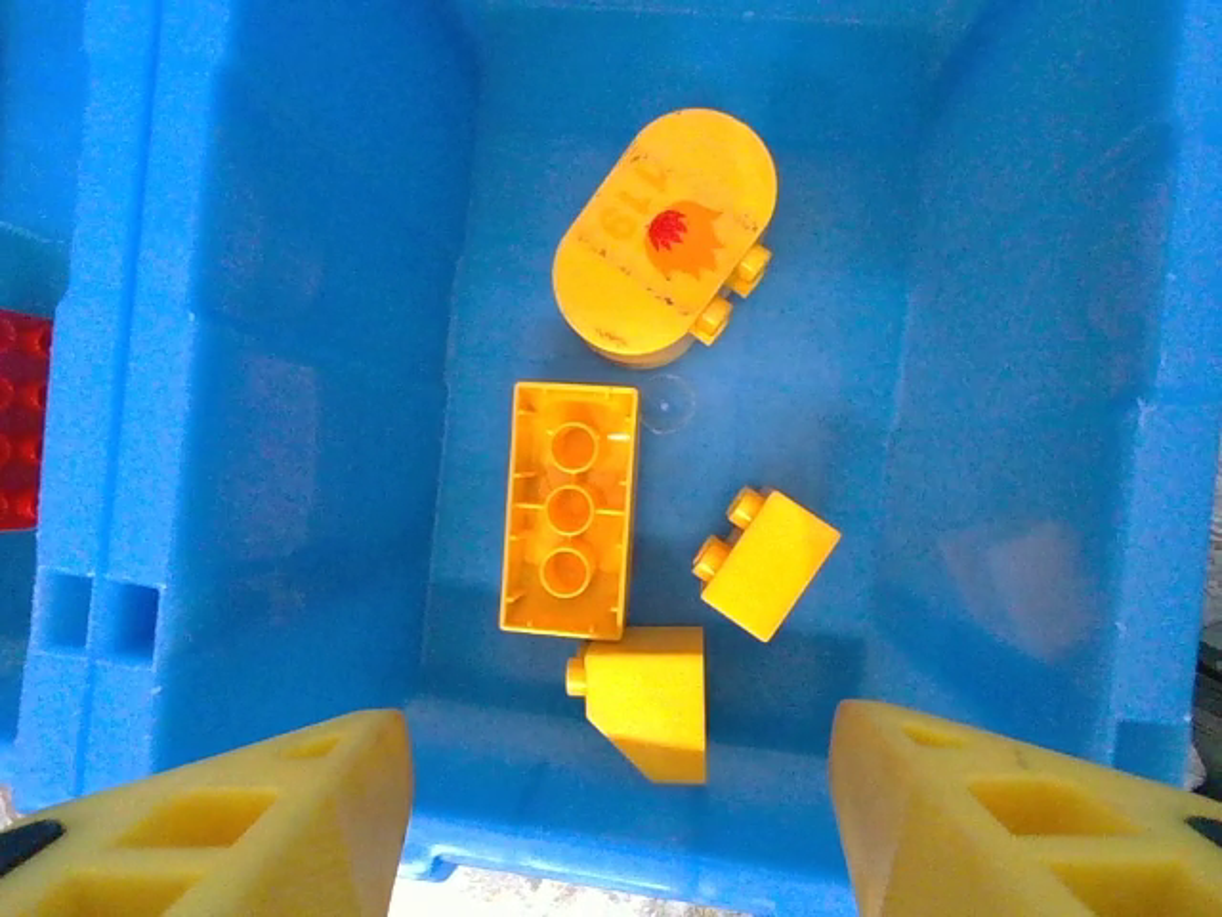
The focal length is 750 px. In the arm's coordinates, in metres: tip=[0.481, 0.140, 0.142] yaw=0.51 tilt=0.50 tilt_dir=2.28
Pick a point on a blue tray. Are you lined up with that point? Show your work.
Blue tray: pixel (193, 383)
Going straight down, the gripper lands at: (663, 604)
Offset right in the image ≈ -0.064 m
Offset up in the image ≈ 0.048 m
Image right, in the arm's axes = (cos(yaw), sin(yaw)) = (cos(0.51), sin(0.51)) = (0.873, 0.488)
Image up, in the arm's axes = (-sin(yaw), cos(yaw)) = (-0.488, 0.873)
Move = offset right × image right + offset up × image up = -0.064 × (0.873, 0.488) + 0.048 × (-0.488, 0.873) = (-0.079, 0.011) m
Target = tip + move = (0.481, 0.140) + (-0.079, 0.011) = (0.402, 0.151) m
Length of the move = √((-0.079)² + 0.011²) = 0.080 m
Lined up (within 0.02 m)? 0.080 ≥ 0.02, so no
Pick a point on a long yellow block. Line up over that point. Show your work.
Long yellow block: pixel (568, 505)
Going straight down, the gripper lands at: (663, 604)
Offset right in the image ≈ -0.022 m
Offset up in the image ≈ 0.028 m
Image right, in the arm's axes = (cos(yaw), sin(yaw)) = (cos(0.51), sin(0.51)) = (0.873, 0.488)
Image up, in the arm's axes = (-sin(yaw), cos(yaw)) = (-0.488, 0.873)
Move = offset right × image right + offset up × image up = -0.022 × (0.873, 0.488) + 0.028 × (-0.488, 0.873) = (-0.033, 0.014) m
Target = tip + move = (0.481, 0.140) + (-0.033, 0.014) = (0.448, 0.154) m
Length of the move = √((-0.033)² + 0.014²) = 0.036 m
Lined up to begin with (within 0.02 m)? 0.036 ≥ 0.02, so no
